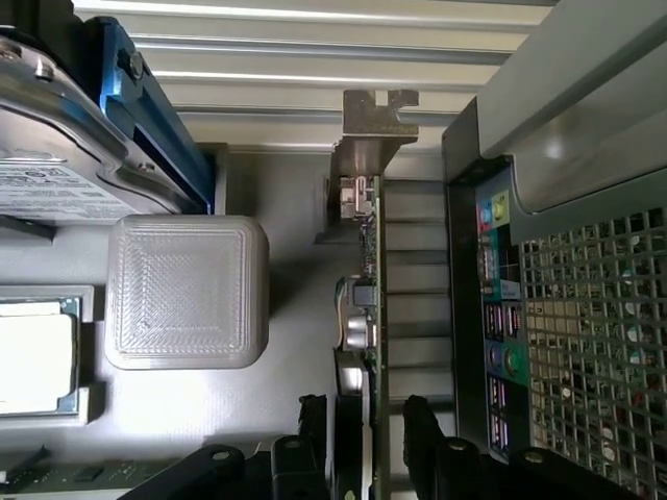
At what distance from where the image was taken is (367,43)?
0.782ft

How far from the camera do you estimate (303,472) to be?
0.275 feet

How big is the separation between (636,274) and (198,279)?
0.379ft

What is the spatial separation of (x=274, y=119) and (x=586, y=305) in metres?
0.176

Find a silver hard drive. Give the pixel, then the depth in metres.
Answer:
[57, 156], 0.108 metres

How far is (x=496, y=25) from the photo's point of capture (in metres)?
0.245

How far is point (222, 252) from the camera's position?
0.247 feet

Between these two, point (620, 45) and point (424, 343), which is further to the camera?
point (424, 343)

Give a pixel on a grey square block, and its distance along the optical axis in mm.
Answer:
[188, 293], 74 mm

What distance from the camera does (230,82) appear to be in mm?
229

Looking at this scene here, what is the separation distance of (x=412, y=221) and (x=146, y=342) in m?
0.176

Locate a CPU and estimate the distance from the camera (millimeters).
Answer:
(32, 359), 189 millimeters

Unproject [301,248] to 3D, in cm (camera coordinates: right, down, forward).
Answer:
(-1.6, -0.3, 21.7)

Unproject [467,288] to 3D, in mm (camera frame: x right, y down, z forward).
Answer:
(69, 17, 209)

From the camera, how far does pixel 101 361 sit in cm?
20.4

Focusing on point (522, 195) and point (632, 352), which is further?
point (522, 195)

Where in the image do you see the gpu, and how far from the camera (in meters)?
[369,303], 0.140 meters

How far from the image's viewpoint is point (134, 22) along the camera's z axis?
22.9cm

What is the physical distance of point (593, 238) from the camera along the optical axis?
0.423 ft
